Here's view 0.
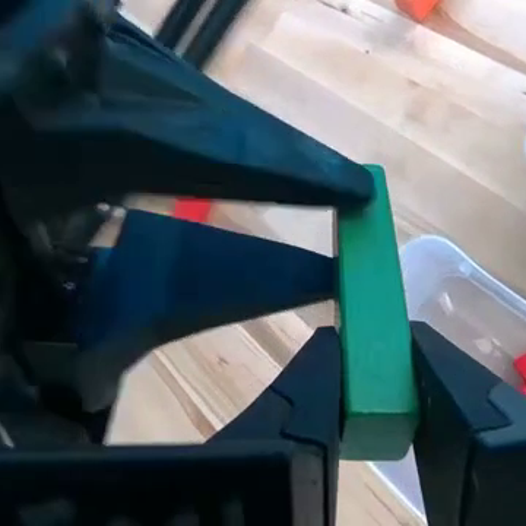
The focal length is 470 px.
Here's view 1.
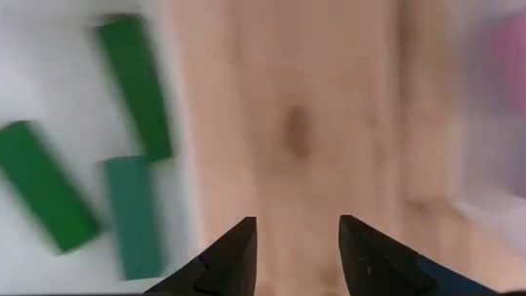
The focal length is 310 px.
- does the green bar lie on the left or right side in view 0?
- right
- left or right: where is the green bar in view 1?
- left
